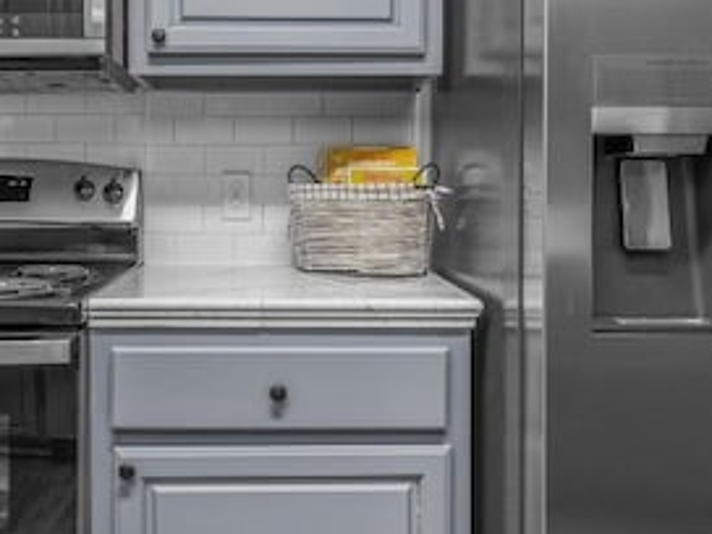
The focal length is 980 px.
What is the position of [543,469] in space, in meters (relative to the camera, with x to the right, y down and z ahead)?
(0.27, 0.30, 1.54)

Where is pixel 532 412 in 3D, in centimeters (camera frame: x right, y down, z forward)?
(26, 22, 156)

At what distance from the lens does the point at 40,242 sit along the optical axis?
86.7 inches

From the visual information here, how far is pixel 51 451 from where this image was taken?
1.64m

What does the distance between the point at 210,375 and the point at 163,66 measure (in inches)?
26.4

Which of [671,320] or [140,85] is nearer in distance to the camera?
[671,320]

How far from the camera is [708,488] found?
1.56 m

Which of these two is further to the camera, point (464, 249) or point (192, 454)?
point (464, 249)

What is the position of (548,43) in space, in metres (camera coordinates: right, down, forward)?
(0.27, -0.33, 1.46)

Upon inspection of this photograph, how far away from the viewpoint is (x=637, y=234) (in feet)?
5.15

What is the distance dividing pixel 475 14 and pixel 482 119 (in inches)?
8.0

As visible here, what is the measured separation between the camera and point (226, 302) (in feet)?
5.55

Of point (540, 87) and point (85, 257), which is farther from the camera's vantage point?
point (85, 257)

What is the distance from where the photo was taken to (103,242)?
222 centimetres

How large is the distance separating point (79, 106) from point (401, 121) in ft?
2.55

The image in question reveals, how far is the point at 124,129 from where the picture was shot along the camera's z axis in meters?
2.30

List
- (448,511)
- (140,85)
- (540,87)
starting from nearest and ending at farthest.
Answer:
(540,87) < (448,511) < (140,85)

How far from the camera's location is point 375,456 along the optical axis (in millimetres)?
1749

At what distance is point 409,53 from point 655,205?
65 centimetres

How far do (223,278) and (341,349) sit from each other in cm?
41

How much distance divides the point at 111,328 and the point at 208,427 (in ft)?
0.79

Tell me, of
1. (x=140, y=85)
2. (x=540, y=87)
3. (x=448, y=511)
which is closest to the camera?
(x=540, y=87)

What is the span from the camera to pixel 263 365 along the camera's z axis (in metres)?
1.71
